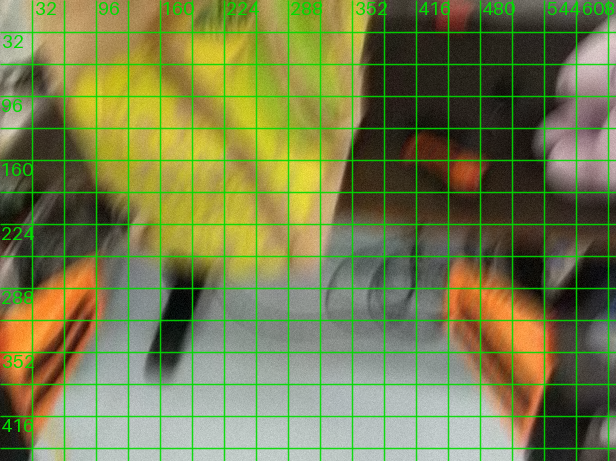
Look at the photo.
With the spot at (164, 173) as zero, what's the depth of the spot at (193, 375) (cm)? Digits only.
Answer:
72.8
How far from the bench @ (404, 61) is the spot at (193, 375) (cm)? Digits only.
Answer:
83.8
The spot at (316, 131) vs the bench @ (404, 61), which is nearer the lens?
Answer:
spot at (316, 131)
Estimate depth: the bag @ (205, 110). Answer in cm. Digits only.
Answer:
33.7
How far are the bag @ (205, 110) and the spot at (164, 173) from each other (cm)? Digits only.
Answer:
6.7
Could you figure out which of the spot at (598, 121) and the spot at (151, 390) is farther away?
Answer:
spot at (151, 390)
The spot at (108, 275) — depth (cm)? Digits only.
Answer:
120.5
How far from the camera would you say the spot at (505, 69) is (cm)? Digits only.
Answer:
73.6
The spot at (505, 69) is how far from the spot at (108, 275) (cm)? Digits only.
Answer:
110.6
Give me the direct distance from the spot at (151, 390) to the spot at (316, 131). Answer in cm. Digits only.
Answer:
82.2
